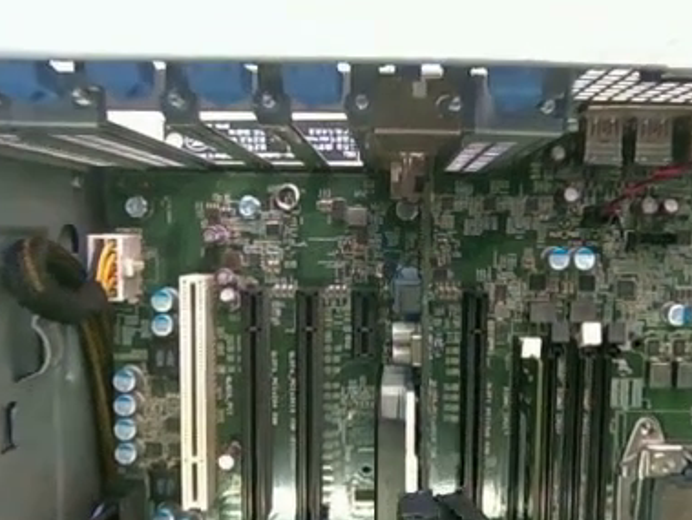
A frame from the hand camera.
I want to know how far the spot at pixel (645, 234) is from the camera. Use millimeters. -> ~257mm
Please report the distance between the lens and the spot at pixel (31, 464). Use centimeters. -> ~23.2cm
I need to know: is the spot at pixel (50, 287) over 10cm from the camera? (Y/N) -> Y
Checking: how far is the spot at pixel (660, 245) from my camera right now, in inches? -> ~10.3in
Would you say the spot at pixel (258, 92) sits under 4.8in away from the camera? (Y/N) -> N
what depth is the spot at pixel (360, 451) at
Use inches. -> ~10.7in
